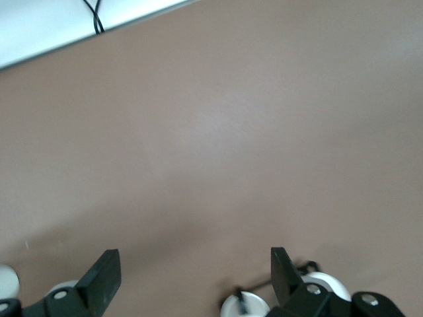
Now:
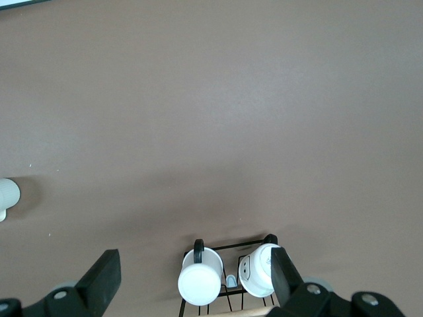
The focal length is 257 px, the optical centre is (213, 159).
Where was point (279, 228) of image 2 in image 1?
[313, 251]
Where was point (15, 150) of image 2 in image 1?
[6, 232]
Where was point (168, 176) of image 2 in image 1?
[186, 223]
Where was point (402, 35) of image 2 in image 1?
[384, 36]
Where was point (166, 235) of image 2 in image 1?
[195, 287]
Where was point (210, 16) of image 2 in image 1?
[197, 49]
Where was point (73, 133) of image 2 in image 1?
[72, 199]
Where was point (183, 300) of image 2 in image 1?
out of view
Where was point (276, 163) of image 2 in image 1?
[294, 184]
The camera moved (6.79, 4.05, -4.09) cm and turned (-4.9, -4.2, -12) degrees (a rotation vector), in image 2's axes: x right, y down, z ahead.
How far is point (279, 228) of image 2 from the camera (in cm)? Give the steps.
Same point in image 1: (313, 251)
Lens distortion: small
Corrected for the turn = (313, 251) rotated by (4.9, 4.2, 12) degrees = (313, 250)
Shift in x = 313 - 279 = 34 px
Pixels from centre = 313 - 213 = 100 px
Depth = (focal length * move right - pixels from centre * move ahead) / shift = (257 * 6.79 - 100 * (-4.09)) / 34 = (1745.03 - (-409)) / 34 = 2154.03 / 34 = 63.4 cm
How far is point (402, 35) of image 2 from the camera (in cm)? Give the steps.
Same point in image 1: (384, 36)
Lens distortion: small
Corrected for the turn = (384, 36) rotated by (4.9, 4.2, 12) degrees = (448, 45)
Shift in x = 448 - 402 = 46 px
Pixels from centre = 448 - 213 = 235 px
Depth = (focal length * move right - pixels from centre * move ahead) / shift = (257 * 6.79 - 235 * (-4.09)) / 46 = (1745.03 - (-961.15)) / 46 = 2706.18 / 46 = 58.8 cm
